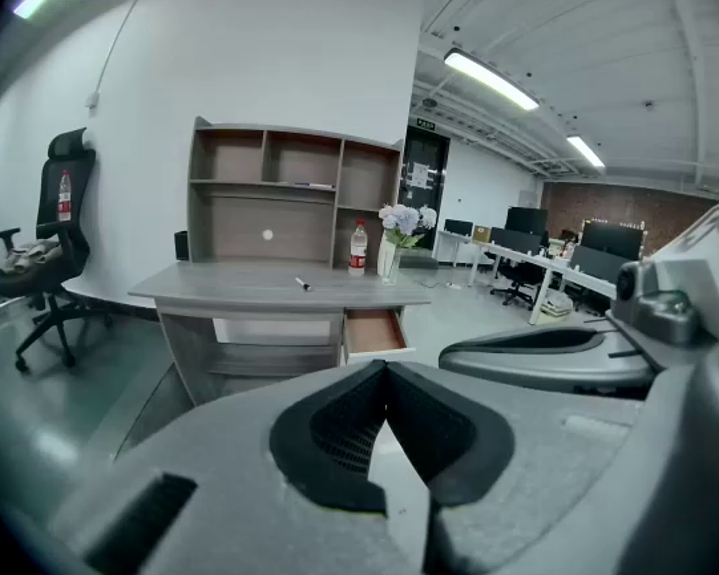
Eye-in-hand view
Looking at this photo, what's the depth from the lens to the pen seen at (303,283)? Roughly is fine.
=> Around 0.68 m
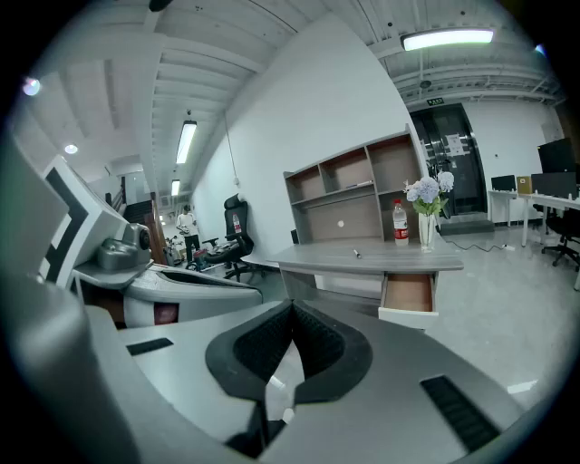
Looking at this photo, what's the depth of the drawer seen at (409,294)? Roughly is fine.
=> Around 0.41 m
